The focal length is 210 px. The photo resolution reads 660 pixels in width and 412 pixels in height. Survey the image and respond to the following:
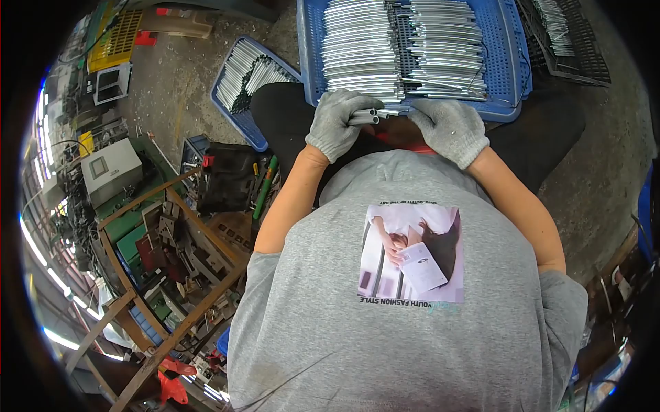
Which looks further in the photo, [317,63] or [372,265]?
[317,63]

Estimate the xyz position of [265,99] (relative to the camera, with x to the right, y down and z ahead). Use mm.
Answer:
(-174, -232, 400)

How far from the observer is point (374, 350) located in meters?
0.137

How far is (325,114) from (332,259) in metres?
0.205

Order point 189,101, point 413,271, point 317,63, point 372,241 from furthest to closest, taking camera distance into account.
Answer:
point 189,101, point 317,63, point 372,241, point 413,271

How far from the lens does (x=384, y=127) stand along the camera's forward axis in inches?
29.31

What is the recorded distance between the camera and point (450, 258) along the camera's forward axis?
0.165 m

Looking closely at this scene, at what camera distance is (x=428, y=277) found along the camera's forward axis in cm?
15.7

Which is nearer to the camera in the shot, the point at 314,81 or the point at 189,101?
the point at 314,81

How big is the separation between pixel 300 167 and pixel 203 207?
42.50 inches

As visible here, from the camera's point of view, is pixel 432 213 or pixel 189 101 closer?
pixel 432 213

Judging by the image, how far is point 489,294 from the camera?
0.133m

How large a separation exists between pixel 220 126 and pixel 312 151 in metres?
0.977

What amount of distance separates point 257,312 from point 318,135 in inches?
9.96

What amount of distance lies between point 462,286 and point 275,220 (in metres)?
0.274

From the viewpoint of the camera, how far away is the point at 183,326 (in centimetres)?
39.4

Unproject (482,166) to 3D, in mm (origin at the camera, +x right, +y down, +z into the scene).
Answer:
(174, -49, 223)

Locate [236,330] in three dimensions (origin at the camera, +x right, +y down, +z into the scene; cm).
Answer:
(-12.8, 14.8, 19.3)

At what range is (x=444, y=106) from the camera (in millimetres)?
225

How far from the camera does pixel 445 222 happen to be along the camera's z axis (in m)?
0.184

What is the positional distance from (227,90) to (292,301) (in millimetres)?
923

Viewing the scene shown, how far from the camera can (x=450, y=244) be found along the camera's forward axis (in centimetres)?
17.1

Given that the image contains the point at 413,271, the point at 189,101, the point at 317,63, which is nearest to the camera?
the point at 413,271
